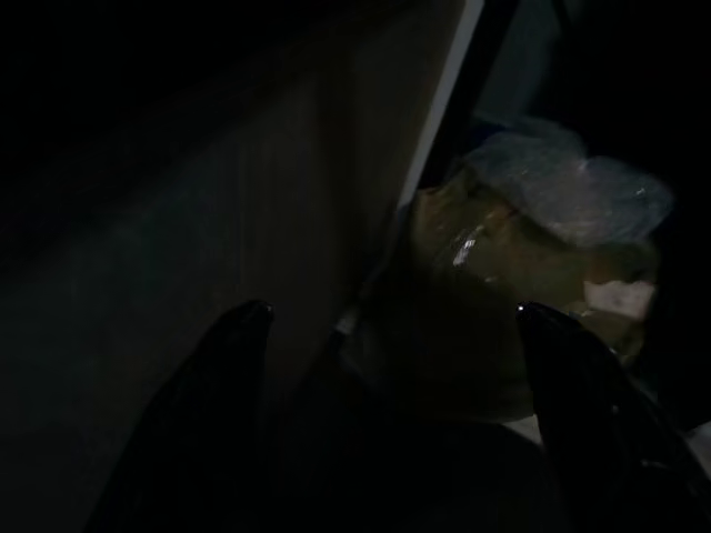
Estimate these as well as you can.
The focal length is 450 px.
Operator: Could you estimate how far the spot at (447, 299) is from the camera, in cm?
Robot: around 70.4 cm
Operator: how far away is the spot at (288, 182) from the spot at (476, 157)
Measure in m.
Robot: around 0.537 m
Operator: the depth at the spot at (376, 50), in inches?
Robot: around 17.5 in
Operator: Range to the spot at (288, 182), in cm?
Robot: around 39.3 cm
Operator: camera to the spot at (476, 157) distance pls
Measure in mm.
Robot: around 834 mm
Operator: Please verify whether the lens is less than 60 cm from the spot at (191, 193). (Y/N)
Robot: Y
